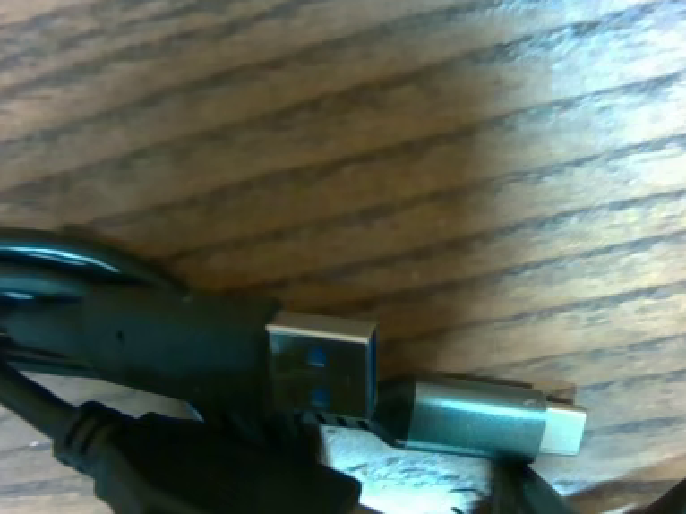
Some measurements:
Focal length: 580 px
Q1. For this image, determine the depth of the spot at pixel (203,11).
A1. about 7.8 cm

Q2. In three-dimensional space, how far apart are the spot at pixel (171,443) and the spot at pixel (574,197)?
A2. about 6.6 cm

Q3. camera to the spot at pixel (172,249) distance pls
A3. about 8.8 cm

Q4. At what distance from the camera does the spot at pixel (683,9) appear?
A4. about 7.3 cm

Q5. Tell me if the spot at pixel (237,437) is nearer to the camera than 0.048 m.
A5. no

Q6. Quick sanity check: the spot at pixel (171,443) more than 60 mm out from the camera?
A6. yes

